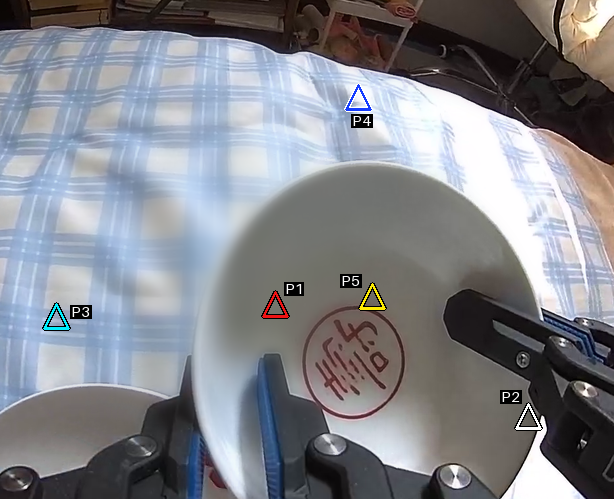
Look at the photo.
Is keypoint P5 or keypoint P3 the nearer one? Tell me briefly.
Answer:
Keypoint P5, it seems.
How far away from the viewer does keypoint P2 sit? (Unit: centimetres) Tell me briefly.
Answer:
Close to 11.3 cm.
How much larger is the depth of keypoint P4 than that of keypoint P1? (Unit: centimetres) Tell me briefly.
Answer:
23.6 cm, approximately.
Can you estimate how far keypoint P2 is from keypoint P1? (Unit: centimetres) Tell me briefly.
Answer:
Approximately 9.5 cm.
